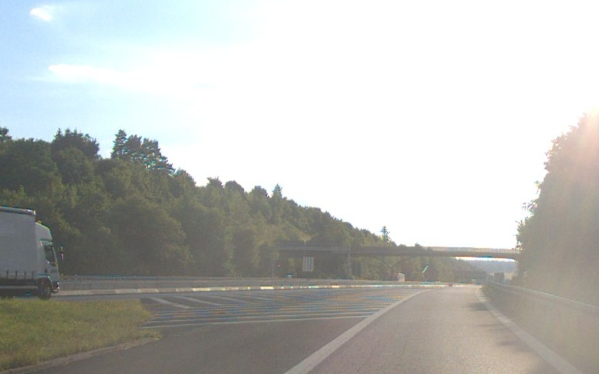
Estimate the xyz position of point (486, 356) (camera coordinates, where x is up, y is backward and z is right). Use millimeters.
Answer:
(-2697, -18648, 3121)

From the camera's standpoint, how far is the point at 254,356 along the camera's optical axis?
60.8 ft

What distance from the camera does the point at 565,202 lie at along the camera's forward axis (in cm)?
6508

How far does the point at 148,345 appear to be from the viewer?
21036 mm

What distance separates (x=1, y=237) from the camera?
158ft

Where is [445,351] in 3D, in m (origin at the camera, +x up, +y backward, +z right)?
(-2.73, -19.53, 2.53)

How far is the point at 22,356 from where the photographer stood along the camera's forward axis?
51.9 feet

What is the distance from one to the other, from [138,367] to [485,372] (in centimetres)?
500

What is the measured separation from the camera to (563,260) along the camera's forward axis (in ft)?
231

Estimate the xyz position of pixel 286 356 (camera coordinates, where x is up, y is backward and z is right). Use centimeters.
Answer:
(-264, -1845, -20)

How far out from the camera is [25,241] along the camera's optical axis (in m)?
50.5

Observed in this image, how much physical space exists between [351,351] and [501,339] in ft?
16.6

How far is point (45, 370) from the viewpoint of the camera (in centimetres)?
1619

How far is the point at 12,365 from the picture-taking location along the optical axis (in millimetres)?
15581
